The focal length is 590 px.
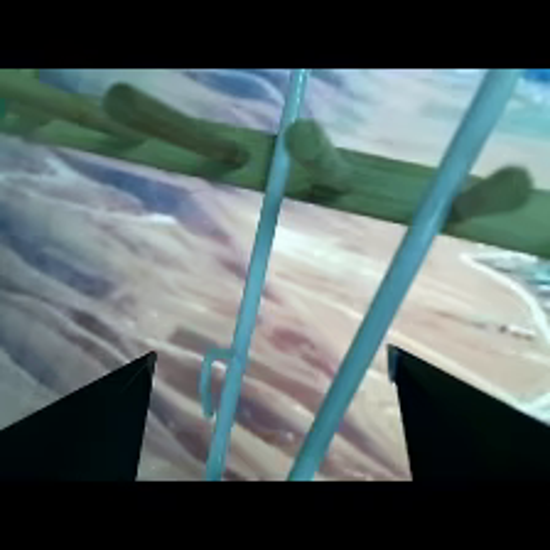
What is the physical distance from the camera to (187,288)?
0.731ft

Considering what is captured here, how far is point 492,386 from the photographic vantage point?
196 millimetres

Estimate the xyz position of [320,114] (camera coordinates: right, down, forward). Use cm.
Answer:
(2.3, -6.0, 20.8)

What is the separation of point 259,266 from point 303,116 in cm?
5.6

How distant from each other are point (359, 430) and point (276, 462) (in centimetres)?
3.3

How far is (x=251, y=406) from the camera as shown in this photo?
0.711 feet

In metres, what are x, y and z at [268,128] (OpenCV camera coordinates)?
(0.005, -0.056, 0.213)

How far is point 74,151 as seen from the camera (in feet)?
0.759

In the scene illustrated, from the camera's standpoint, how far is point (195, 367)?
22.2cm

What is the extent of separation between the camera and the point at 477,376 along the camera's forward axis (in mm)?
198

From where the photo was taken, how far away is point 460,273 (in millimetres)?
198

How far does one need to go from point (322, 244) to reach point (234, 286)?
3.6 centimetres

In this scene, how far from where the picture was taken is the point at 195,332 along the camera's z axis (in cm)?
22.2

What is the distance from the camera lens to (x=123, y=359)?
23.0 cm

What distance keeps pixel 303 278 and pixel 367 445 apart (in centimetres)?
6.3

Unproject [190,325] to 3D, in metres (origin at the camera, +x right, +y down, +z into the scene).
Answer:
(-0.025, 0.015, 0.223)

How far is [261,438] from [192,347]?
0.042 m

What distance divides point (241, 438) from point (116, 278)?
0.078m
